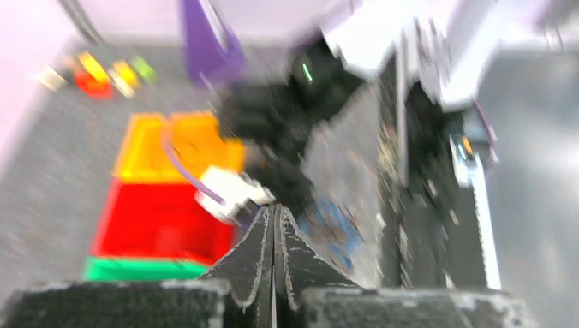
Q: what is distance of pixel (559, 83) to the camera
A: About 0.677 m.
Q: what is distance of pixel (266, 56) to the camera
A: About 0.780 m.
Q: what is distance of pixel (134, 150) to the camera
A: About 0.595 m.
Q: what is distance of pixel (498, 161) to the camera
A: About 0.607 m.
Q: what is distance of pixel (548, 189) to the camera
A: About 0.574 m.
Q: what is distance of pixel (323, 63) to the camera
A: About 0.368 m.
